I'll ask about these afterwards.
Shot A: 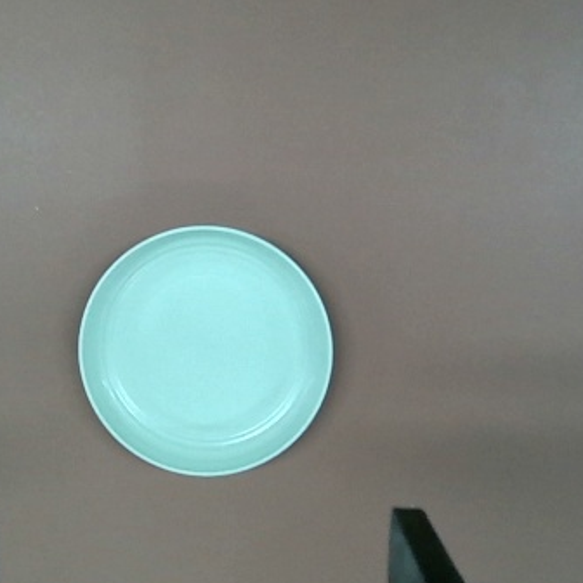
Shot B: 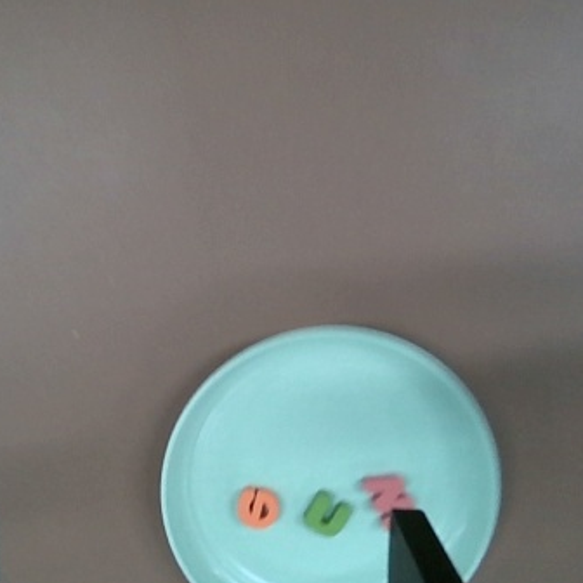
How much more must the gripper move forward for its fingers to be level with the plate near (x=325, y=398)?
roughly 239 mm
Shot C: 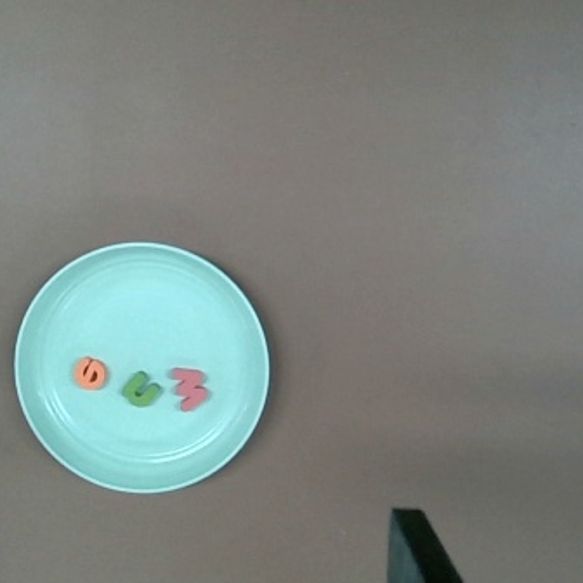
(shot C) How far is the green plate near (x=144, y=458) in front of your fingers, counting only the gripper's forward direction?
roughly 369 mm
